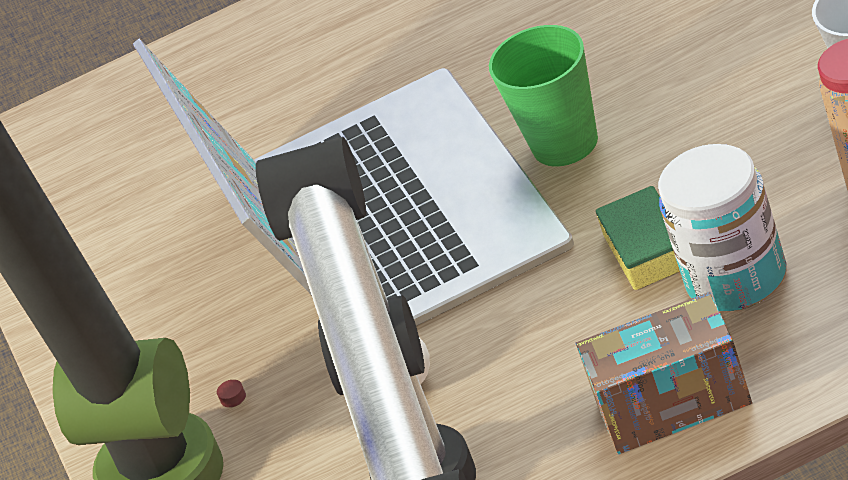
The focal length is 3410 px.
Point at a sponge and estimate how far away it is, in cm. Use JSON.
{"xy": [639, 237], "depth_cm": 295.5}
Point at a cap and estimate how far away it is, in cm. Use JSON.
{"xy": [231, 393], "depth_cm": 298.7}
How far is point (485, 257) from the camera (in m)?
3.02
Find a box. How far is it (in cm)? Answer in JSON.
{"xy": [664, 372], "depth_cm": 276.9}
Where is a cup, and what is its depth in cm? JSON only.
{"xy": [548, 92], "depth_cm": 303.5}
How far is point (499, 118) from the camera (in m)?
3.18
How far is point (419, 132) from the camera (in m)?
3.18
